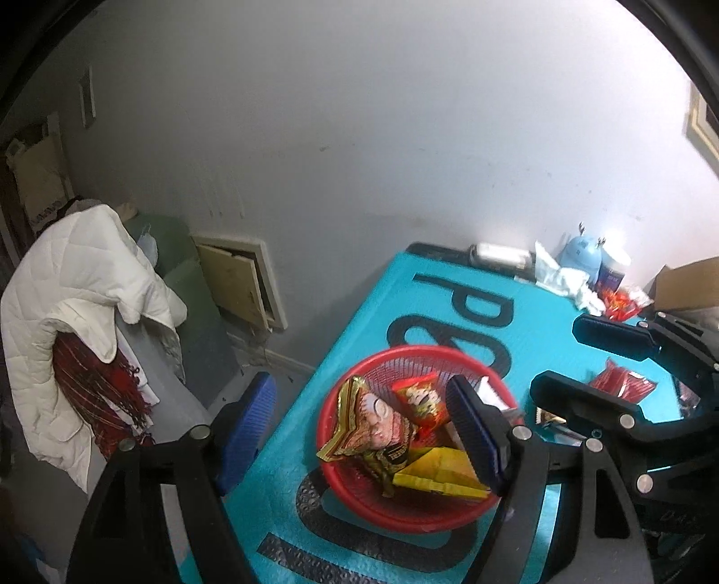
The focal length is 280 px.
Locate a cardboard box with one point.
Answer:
(688, 283)

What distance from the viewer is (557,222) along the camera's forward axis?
418 millimetres

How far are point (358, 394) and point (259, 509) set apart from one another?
0.482 feet

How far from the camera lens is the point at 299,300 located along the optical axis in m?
0.872

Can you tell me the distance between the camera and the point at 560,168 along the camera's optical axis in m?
0.357

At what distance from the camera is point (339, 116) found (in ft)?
1.534

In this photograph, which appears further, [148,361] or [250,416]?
[148,361]

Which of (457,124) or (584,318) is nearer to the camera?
(584,318)

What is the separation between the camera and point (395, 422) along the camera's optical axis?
0.207 m

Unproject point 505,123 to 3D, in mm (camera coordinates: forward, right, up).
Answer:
(357, 259, 319)

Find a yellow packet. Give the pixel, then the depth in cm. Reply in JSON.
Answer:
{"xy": [441, 476], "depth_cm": 17.6}

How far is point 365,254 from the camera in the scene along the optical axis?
662mm

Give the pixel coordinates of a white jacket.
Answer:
[77,315]

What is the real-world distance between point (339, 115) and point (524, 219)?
42.2cm

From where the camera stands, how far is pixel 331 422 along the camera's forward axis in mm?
214

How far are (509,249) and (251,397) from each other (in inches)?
21.40

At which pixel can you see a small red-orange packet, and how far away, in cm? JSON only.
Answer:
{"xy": [420, 400], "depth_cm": 24.6}

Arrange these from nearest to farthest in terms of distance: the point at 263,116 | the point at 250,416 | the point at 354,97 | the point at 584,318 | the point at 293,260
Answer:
the point at 250,416, the point at 584,318, the point at 354,97, the point at 263,116, the point at 293,260

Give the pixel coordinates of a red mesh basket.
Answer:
(405, 517)

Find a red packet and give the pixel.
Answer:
(623,387)

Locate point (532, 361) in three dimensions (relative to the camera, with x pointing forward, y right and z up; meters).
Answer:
(0.310, 0.232, -0.076)

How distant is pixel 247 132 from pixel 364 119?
1.045 ft

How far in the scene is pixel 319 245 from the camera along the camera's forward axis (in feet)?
2.296
